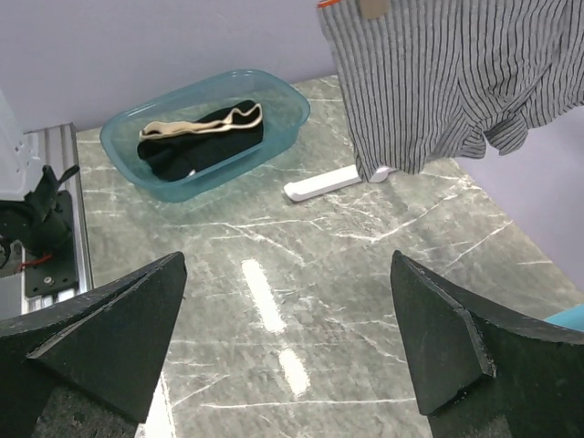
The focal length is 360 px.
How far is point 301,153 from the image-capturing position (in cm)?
73.4

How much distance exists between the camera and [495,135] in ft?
1.396

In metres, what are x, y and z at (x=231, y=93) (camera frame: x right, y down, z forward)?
(-0.148, -0.270, 0.782)

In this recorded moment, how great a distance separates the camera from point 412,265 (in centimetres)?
12.5

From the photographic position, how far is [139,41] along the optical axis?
0.684 m

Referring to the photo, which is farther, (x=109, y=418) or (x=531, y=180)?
(x=531, y=180)

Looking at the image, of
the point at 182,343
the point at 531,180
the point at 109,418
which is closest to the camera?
the point at 109,418

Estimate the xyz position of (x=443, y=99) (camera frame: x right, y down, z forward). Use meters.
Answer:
(0.145, -0.118, 0.356)

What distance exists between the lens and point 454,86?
34.8cm

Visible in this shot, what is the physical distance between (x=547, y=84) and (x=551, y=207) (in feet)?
0.969

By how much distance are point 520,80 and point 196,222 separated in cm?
50.0

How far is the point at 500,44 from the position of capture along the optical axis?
0.322 m

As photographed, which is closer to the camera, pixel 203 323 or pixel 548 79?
pixel 548 79

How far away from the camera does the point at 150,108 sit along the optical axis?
693 mm

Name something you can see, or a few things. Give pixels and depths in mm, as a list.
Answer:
- teal basin [219,182]: 650 mm

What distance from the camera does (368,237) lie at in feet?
2.029

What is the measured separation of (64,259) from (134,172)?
192 mm

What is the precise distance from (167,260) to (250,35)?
756 millimetres
